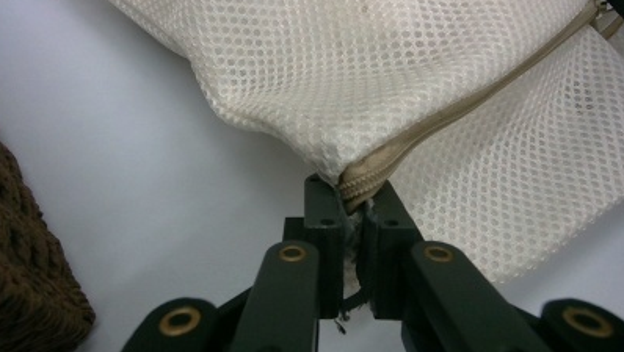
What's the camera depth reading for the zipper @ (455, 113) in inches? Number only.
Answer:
4.3
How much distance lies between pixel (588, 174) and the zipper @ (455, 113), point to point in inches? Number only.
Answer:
2.3
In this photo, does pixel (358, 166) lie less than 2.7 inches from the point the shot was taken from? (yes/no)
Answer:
No.
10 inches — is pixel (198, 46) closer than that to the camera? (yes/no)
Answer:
Yes.
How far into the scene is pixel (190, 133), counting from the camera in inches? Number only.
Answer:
6.8
